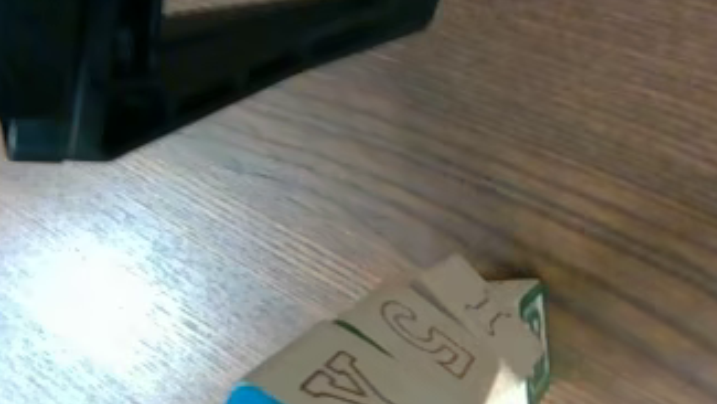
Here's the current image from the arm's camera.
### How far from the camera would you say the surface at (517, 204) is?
20 centimetres

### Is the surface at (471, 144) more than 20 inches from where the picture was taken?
No

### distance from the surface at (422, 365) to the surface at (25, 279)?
23 centimetres

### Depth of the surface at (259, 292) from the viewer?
24 centimetres

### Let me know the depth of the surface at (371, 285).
22 centimetres

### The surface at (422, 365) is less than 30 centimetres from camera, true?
Yes

